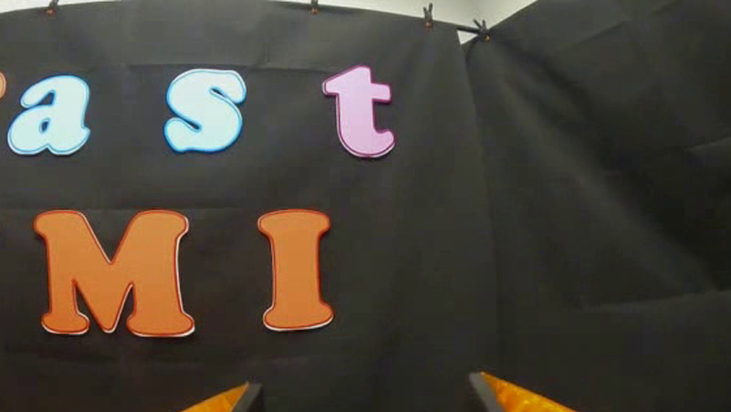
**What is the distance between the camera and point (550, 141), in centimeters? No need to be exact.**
108

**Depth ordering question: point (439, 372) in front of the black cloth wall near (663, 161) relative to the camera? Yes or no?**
no

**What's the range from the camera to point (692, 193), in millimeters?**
772

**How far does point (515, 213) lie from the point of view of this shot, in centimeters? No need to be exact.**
111

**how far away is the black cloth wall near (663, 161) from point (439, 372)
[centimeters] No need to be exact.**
81

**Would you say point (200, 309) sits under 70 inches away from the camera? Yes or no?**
yes

